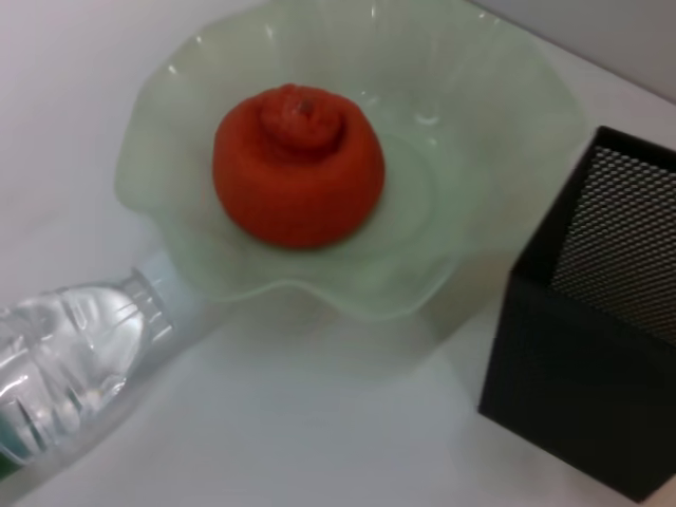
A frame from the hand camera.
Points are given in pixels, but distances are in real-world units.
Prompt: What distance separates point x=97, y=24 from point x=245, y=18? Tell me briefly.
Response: Close to 166 mm.

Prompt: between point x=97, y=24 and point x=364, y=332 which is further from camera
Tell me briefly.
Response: Point x=97, y=24.

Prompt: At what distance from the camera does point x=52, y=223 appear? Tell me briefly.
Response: 357 mm from the camera.

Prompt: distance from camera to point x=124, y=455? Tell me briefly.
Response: Roughly 276 mm from the viewpoint.

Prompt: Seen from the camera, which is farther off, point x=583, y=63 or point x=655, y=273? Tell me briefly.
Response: Point x=583, y=63 sits farther back.

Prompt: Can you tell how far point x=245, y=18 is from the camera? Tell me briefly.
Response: It's roughly 359 mm from the lens.

